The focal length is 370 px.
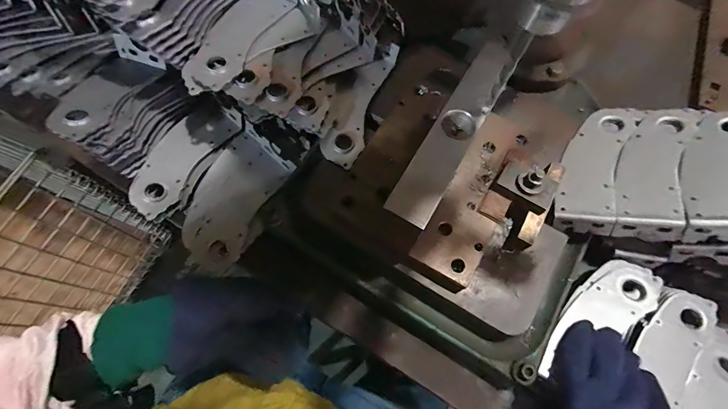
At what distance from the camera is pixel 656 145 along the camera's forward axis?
17.48 inches

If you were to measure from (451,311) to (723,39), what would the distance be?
0.669m

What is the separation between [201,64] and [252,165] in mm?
143

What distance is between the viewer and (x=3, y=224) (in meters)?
0.668

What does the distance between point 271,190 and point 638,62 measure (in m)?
0.643

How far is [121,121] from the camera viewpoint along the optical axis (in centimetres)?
42.7

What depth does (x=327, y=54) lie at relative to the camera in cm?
46.3

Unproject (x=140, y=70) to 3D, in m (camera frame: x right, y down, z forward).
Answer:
(-0.292, -0.175, 0.482)

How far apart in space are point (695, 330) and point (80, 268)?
1.129m

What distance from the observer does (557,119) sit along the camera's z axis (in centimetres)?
49.2

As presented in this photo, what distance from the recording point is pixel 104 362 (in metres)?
0.302

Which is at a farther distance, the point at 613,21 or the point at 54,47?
the point at 613,21

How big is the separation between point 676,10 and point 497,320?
2.228 feet

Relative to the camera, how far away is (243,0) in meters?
0.472

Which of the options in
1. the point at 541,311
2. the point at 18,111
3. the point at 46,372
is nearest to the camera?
the point at 46,372

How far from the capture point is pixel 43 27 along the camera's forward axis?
0.514m

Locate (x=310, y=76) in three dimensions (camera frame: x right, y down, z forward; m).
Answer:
(-0.066, -0.157, 0.454)

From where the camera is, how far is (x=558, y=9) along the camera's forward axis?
231 mm

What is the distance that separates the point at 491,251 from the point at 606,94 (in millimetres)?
399

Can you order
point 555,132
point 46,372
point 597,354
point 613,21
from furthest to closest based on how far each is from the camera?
point 613,21
point 555,132
point 597,354
point 46,372

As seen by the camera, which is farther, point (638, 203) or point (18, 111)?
point (18, 111)

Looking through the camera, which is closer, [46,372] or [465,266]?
[46,372]

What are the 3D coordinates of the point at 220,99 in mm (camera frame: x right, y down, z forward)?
(-197, -145, 510)
